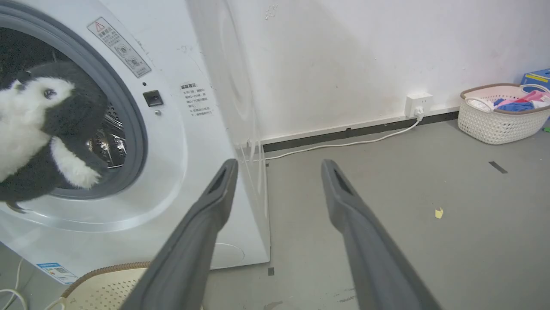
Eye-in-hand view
Of the surface at <128, 231> and the surface at <135, 142>, which is a longer way from the camera? the surface at <128, 231>
Need depth of the surface at <400, 54> from the camera. In centimetres, please. 78.4 cm
What's the depth to the surface at <180, 241>, in centimetres? 6.7 cm
The surface at <388, 21> or the surface at <171, 119>: which one is farther away from the camera? the surface at <388, 21>
Need depth of the surface at <252, 52> from the camera. In centimetres, please. 76.6 cm
Give me the direct distance from the surface at <171, 119> to the surface at <400, 54>. In centimetres, please. 85.0 cm
Estimate the distance that separates the surface at <128, 231> and the surface at <180, 241>. In centimetres, please. 48.6 cm
